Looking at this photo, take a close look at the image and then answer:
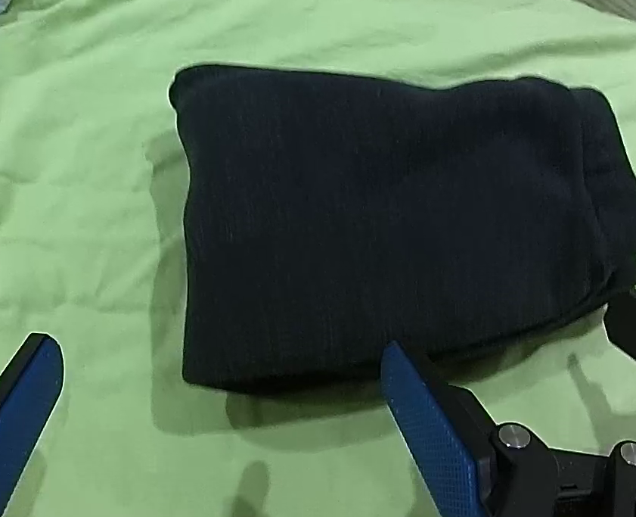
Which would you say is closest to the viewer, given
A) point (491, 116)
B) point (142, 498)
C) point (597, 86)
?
point (142, 498)

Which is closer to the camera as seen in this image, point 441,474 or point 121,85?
point 441,474

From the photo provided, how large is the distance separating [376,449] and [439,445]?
0.12 m

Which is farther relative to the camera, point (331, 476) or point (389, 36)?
point (389, 36)

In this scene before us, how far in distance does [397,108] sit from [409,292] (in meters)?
0.08

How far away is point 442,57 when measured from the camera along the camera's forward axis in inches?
12.60

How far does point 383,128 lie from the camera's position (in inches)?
7.79

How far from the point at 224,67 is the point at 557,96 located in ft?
0.57

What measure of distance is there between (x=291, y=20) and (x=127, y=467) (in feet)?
1.00

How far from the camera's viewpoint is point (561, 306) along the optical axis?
0.645 ft

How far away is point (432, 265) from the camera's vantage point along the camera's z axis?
18.2 cm

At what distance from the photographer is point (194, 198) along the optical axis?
0.584 feet

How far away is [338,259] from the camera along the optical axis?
174 millimetres

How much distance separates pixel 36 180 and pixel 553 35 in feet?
1.41

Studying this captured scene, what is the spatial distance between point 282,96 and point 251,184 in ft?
0.16

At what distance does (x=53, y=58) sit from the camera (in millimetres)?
268

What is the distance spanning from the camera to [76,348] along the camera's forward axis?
0.634 ft

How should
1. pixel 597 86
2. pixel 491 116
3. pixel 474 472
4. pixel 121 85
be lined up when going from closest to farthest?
pixel 474 472
pixel 491 116
pixel 121 85
pixel 597 86

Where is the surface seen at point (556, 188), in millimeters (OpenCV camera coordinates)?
(121, -31, 209)

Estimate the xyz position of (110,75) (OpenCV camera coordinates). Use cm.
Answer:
(-13.6, -12.2, 27.2)

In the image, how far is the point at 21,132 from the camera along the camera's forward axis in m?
0.24

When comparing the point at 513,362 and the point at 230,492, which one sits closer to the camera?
the point at 230,492

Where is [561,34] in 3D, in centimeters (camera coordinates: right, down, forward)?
(23.8, -19.3, 35.5)
